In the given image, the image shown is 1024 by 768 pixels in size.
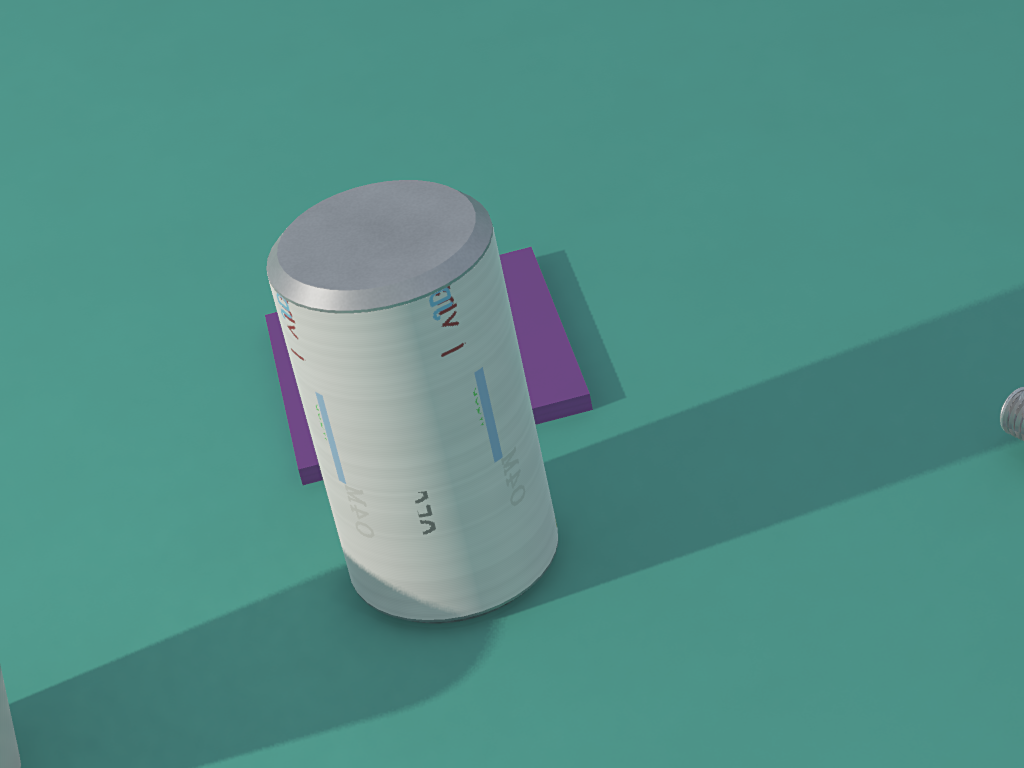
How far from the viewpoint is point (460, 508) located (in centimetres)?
76.3

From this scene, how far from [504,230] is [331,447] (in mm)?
230

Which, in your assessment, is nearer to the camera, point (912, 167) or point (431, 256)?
point (431, 256)

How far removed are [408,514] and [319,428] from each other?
36mm

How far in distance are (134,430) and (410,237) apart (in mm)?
203

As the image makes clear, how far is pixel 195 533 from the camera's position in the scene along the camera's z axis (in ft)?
2.794

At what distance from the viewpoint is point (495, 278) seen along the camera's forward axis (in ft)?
2.443

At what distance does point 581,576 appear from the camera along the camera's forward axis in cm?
79.8

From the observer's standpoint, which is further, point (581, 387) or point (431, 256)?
point (581, 387)

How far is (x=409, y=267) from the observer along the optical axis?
0.728m

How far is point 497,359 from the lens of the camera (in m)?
0.751

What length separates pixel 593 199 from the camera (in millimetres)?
979

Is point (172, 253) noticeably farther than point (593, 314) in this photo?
Yes

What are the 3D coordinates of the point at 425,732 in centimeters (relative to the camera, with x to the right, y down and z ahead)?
(-2.5, 10.0, 75.3)

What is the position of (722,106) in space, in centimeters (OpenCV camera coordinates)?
(8.2, -10.8, 101.9)

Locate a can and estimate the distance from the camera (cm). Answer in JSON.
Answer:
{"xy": [416, 398], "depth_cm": 73.9}

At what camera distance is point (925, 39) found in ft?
3.393

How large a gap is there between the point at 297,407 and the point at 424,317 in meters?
0.172
